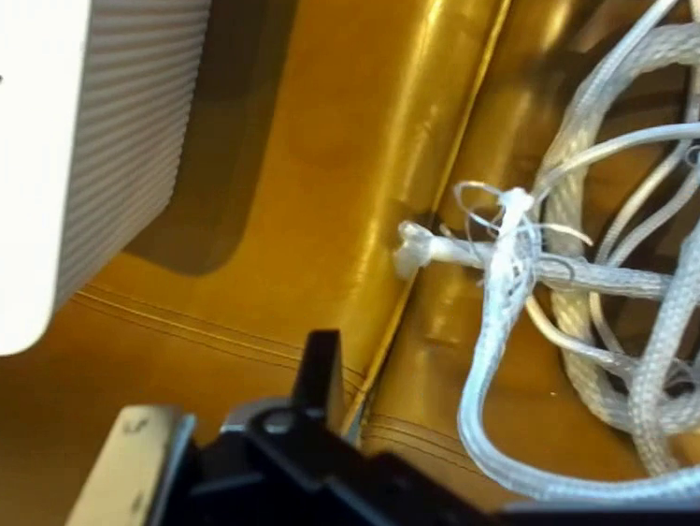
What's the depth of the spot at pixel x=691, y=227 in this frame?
around 330 mm
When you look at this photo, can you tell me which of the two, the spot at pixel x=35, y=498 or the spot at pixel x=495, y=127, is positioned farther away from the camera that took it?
the spot at pixel x=495, y=127
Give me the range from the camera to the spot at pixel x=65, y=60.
around 226 mm
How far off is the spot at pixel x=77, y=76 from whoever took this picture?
around 228 mm
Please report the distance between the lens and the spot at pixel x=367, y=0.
around 332 mm
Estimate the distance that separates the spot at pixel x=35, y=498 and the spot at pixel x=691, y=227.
around 320 mm
